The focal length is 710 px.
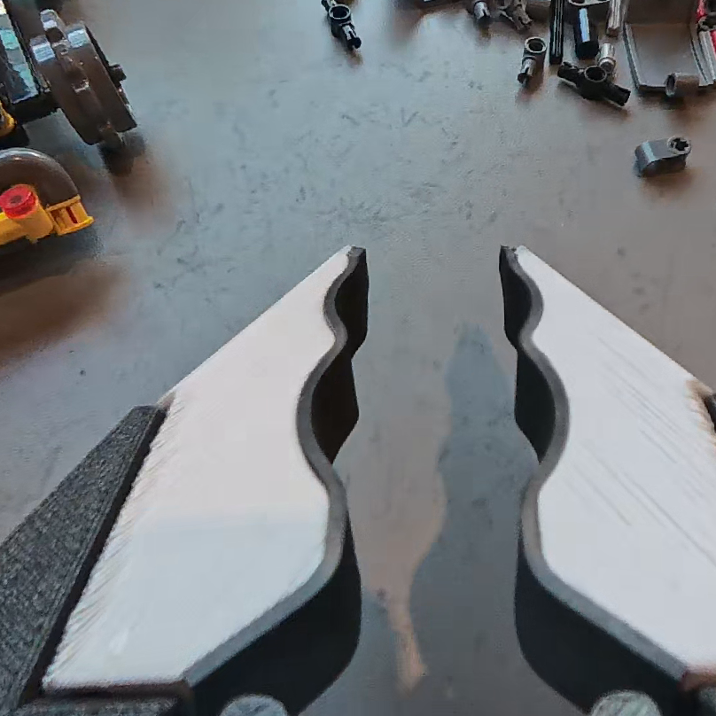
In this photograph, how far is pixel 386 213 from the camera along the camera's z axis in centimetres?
20.7

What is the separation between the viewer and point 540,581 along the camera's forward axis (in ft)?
0.233

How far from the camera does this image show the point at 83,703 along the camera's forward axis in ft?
0.216

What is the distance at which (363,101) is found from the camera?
22.7 cm

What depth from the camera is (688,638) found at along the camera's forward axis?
0.064 metres

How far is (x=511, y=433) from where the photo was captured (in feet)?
0.571

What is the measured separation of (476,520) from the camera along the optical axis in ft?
0.544
